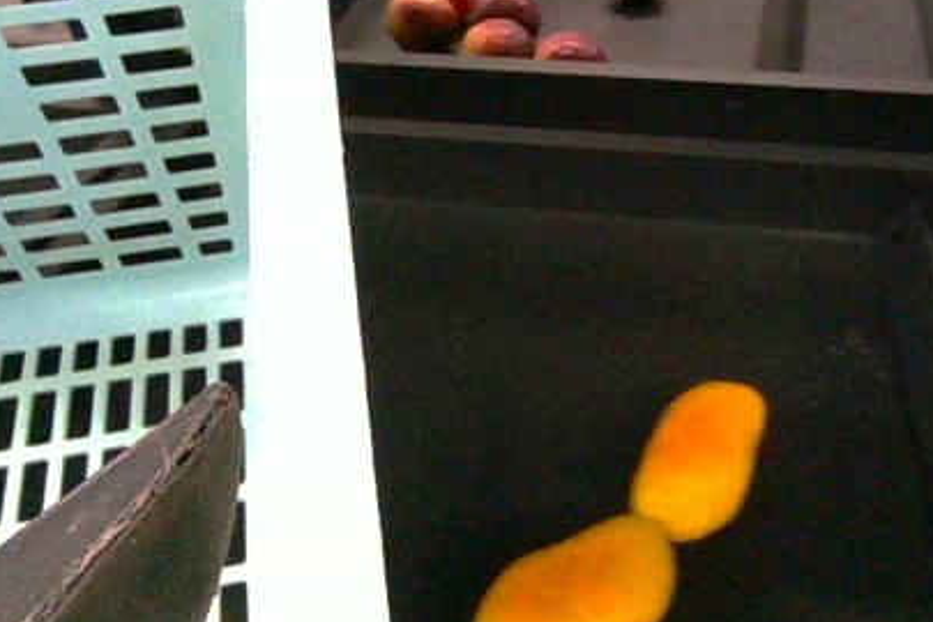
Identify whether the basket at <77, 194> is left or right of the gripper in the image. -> Going by the photo, left.
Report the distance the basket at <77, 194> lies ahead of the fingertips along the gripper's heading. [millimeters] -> 203 mm.
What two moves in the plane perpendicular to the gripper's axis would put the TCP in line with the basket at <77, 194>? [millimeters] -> It's 170 mm left and 82 mm down.
